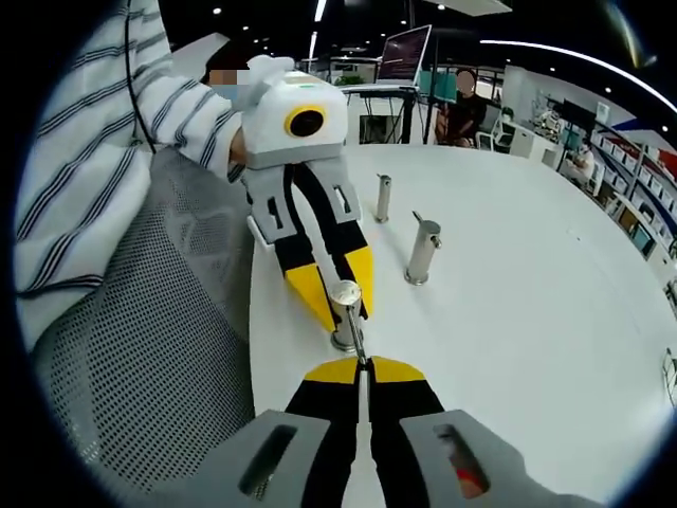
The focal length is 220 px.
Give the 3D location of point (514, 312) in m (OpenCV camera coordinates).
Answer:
(0.172, 0.057, 0.190)

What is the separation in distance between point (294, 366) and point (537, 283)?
29.5 centimetres

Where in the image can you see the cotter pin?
(359,344)

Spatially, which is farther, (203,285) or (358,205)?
(203,285)

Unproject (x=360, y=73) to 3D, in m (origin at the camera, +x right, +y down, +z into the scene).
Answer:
(0.156, -4.144, 3.754)

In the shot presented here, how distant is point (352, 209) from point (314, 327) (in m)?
0.104

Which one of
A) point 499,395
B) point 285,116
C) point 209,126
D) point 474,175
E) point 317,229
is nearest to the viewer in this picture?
point 285,116

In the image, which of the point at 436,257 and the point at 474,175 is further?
the point at 474,175

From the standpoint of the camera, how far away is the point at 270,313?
0.194m

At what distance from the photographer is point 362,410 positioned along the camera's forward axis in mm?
136

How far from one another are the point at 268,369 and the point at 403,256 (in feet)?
0.593

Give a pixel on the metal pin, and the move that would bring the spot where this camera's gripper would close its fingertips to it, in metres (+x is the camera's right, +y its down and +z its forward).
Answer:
(344,311), offset (-0.009, -0.031, 0.005)

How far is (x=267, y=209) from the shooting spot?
14.3 centimetres

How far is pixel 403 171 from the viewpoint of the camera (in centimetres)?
42.3

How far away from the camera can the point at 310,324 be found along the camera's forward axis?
18.7cm

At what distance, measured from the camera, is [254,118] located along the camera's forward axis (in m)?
0.111

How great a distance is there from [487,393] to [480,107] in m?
2.424

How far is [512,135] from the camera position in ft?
7.737

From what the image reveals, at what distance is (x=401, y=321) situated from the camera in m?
0.191
